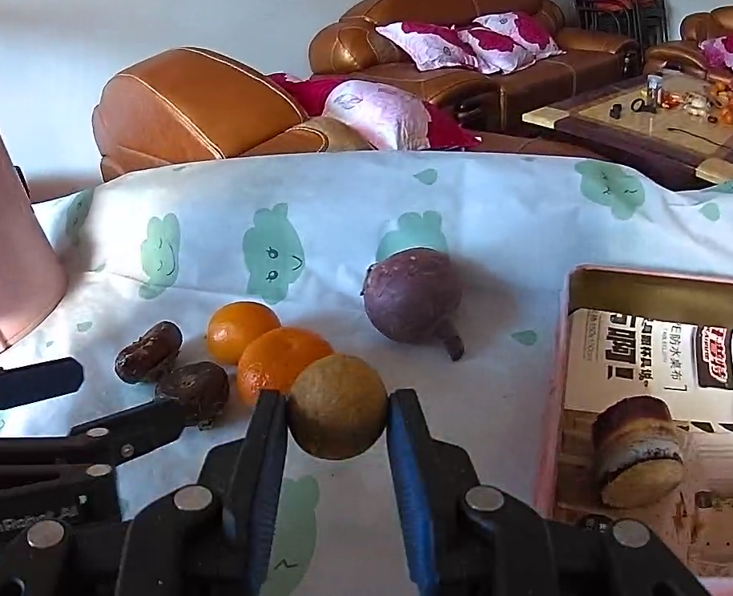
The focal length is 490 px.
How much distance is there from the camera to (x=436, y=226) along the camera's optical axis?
0.895ft

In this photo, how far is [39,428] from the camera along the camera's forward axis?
0.227 m

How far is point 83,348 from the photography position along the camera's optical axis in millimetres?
284

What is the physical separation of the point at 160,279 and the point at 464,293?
218mm

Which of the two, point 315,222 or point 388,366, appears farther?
point 315,222

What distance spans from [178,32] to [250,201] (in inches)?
87.55

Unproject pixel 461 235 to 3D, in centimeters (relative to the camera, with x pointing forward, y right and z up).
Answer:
(26.9, 5.3, 3.4)

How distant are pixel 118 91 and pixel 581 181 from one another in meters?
1.478

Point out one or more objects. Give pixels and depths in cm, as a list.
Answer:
- counter (343, 208): 29.1 cm
- small brown round fruit (337, 404): 11.2 cm

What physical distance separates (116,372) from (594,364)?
0.807 feet

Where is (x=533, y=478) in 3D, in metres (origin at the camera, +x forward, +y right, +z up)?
(0.184, 0.069, -0.074)

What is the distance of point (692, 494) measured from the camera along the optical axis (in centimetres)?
15.8

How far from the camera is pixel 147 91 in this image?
44.36 inches

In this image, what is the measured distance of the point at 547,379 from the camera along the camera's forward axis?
22.7cm

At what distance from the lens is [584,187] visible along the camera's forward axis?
25.1 cm

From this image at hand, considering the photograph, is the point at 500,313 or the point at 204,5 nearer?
the point at 500,313

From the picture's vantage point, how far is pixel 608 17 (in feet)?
9.975

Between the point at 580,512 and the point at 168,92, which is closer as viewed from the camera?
the point at 580,512
